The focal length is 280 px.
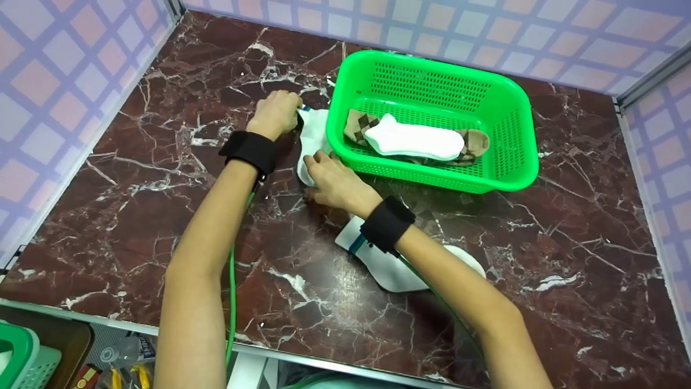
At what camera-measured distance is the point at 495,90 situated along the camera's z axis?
59.5cm

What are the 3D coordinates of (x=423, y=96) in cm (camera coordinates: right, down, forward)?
(16.6, -23.0, 62.8)

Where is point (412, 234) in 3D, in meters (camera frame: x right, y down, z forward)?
(0.089, 0.048, 0.390)

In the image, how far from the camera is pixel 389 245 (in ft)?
1.29

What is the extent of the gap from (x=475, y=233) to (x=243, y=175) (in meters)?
0.42

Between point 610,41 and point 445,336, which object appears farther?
point 610,41

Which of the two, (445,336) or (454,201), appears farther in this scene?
(454,201)

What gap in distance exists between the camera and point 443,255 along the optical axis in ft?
1.24

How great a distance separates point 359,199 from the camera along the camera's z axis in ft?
1.32

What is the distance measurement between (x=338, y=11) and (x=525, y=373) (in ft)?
2.58

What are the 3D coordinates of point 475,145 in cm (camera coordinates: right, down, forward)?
(26.7, -11.5, 59.4)

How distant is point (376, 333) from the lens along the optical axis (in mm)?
447

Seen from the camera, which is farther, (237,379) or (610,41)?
(610,41)

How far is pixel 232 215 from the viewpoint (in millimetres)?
370

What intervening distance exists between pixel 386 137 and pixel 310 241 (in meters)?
0.24

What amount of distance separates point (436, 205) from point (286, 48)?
20.44 inches

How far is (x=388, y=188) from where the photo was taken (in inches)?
21.89

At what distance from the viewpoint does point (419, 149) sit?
54.0 cm

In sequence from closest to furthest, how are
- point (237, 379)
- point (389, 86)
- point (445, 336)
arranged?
point (445, 336), point (237, 379), point (389, 86)

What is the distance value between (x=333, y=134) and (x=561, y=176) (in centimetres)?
50.5

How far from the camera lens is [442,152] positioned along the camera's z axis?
0.54 meters

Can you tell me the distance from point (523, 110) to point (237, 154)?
1.740ft

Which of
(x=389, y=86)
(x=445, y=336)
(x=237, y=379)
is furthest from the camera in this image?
(x=389, y=86)
